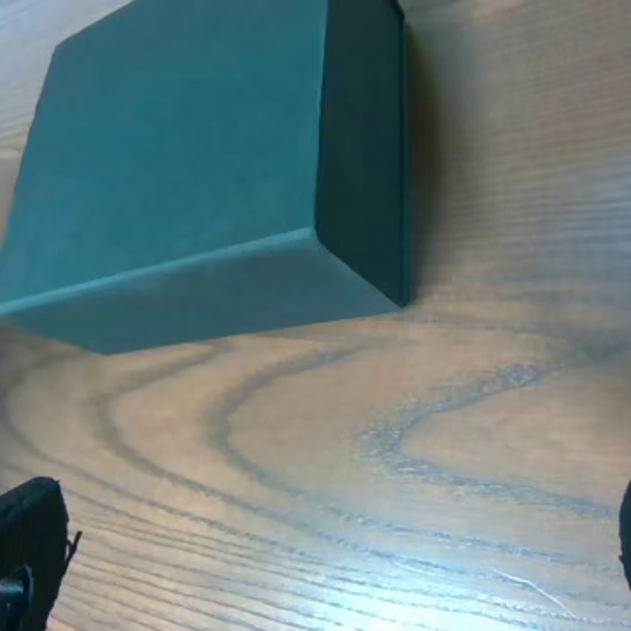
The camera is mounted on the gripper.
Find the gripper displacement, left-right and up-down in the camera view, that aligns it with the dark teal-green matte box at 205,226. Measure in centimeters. 5 to the left / 1 up
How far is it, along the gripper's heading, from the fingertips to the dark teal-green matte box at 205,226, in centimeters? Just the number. 15
